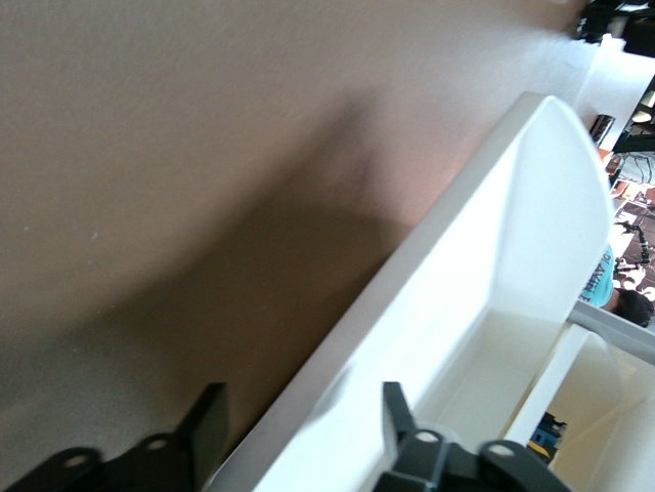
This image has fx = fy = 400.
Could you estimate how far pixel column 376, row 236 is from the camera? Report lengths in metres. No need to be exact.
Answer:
0.31 metres
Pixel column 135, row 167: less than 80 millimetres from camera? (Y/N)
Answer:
N
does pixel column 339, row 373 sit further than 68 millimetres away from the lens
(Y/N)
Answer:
Y
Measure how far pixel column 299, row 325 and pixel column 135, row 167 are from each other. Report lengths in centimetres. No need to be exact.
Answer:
17 centimetres
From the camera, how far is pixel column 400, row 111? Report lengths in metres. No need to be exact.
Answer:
0.26 metres
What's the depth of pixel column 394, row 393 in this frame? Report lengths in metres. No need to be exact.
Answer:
0.14 metres
